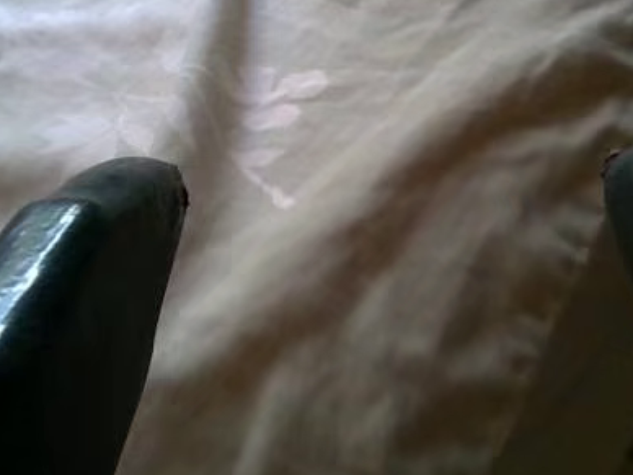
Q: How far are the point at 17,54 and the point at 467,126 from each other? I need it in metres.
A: approx. 0.20 m
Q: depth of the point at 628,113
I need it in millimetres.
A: approx. 205 mm
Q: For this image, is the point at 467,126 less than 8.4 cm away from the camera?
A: no
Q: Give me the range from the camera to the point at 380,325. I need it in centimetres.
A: approx. 17 cm
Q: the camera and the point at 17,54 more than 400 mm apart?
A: no
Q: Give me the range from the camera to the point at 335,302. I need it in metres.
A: approx. 0.17 m
